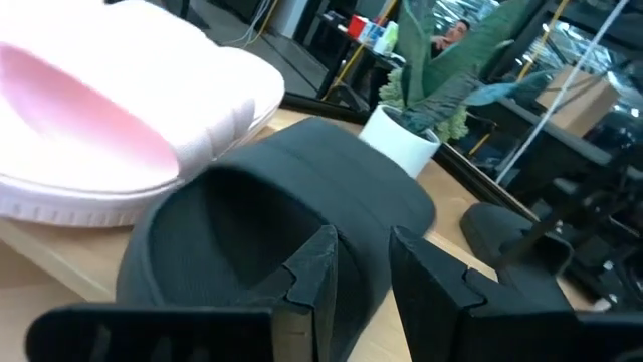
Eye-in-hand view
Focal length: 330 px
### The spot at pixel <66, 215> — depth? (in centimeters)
It's roughly 11.6 centimeters from the lens.

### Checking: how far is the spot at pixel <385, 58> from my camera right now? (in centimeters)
Looks like 232.3 centimeters.

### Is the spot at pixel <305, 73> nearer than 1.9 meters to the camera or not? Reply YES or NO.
NO

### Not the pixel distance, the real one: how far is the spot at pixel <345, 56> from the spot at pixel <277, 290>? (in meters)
Somewhere around 3.205 meters.

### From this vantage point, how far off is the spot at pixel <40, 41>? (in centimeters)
The camera is 13.4 centimeters from the spot at pixel <40, 41>.

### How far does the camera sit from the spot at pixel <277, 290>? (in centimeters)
Roughly 6.4 centimeters.

